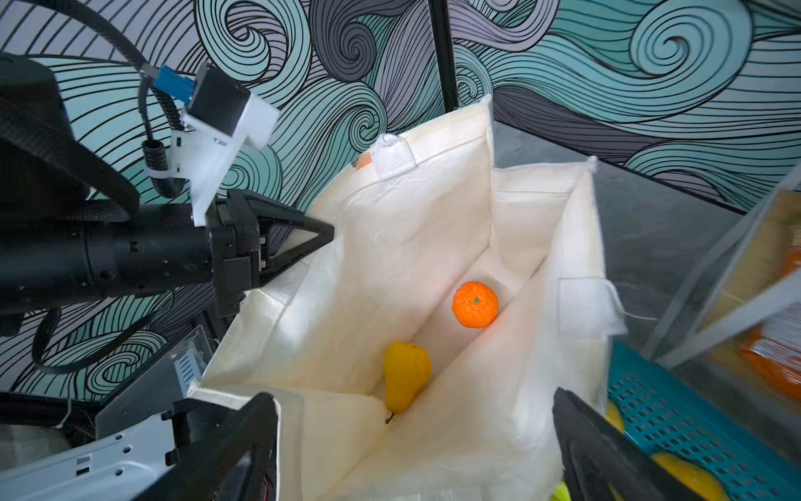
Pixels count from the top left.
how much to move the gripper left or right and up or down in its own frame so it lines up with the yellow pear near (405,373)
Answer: left: 0.01 meters, down: 0.24 meters
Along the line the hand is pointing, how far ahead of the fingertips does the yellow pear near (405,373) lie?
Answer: 0.21 meters
